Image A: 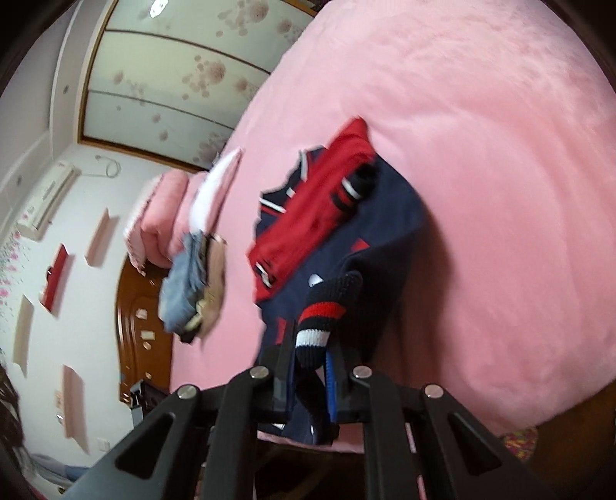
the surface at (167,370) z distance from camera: 119.7 cm
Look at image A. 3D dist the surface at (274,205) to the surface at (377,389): 37.9 cm
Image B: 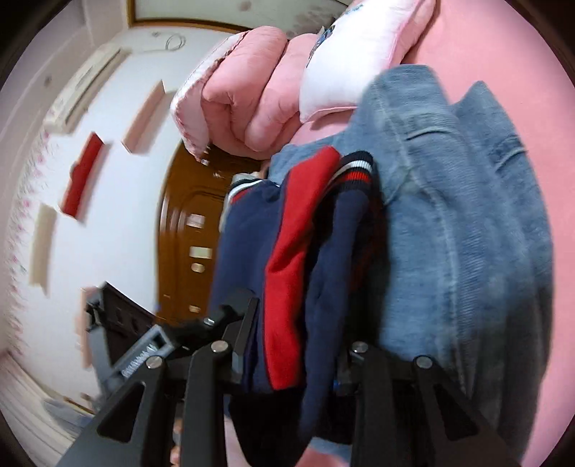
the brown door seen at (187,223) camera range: 98.5 cm
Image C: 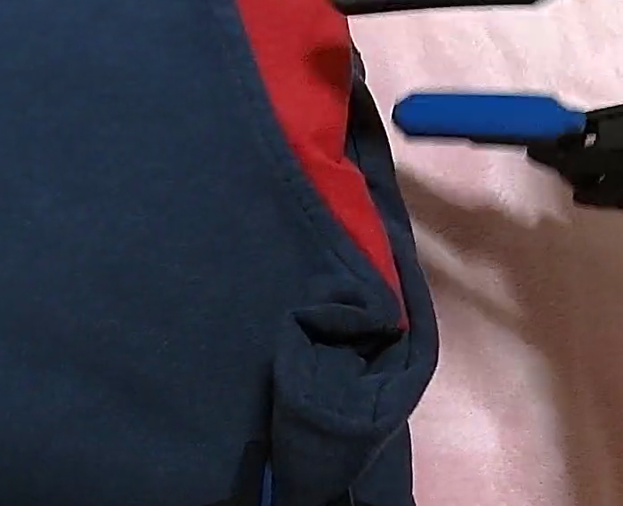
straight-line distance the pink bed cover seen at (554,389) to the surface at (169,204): 14.4 cm
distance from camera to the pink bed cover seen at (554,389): 18.0 cm
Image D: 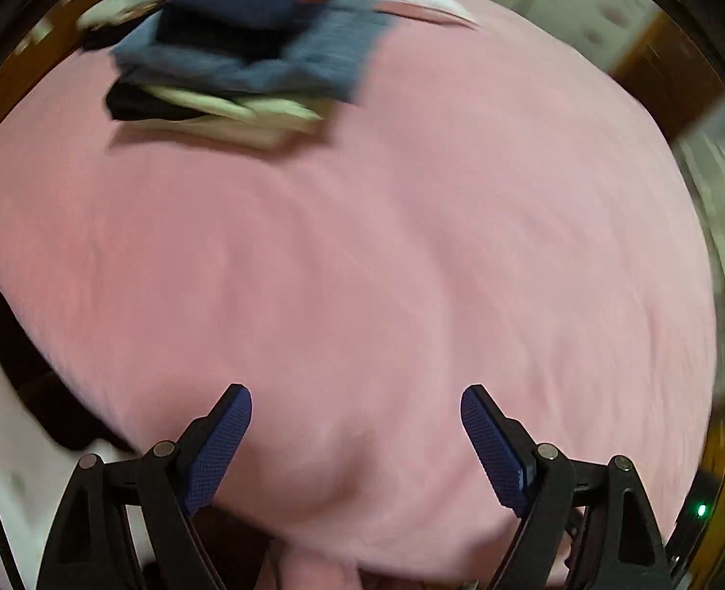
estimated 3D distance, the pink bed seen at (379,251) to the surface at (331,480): 19.6 cm
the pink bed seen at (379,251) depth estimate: 26.0 cm
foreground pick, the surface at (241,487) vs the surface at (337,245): the surface at (241,487)
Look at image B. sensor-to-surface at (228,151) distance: 100.9 cm
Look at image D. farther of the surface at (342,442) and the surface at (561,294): the surface at (561,294)
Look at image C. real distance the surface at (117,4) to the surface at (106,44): 1.8 cm
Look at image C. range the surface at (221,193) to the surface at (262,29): 5.5 cm
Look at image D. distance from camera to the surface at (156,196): 24.0 cm
